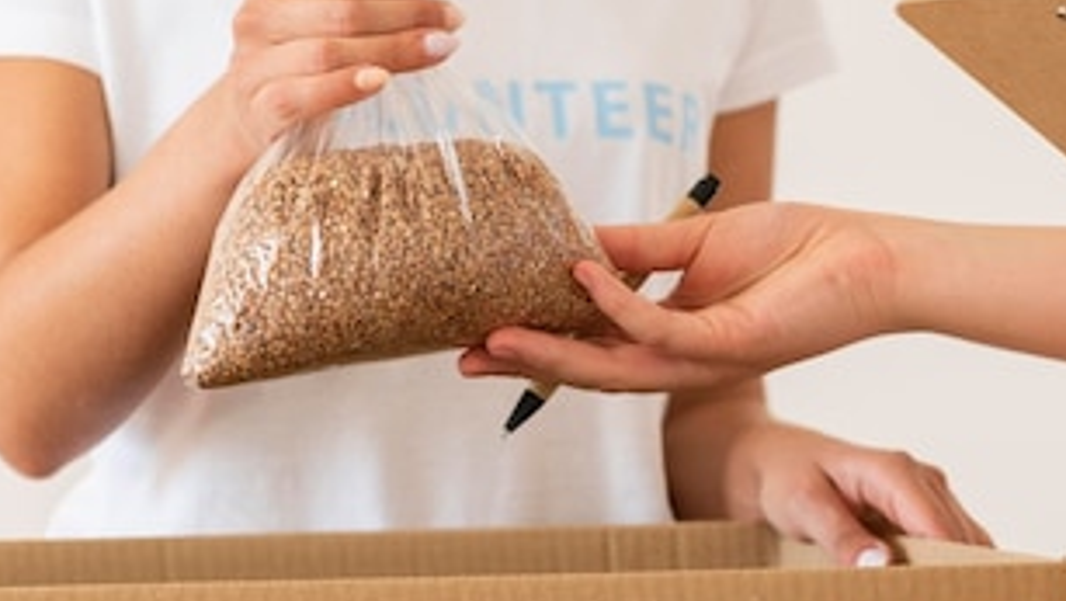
[request] Does the black pen surpass 0.02 metres in width? Yes or no?
[reply] No
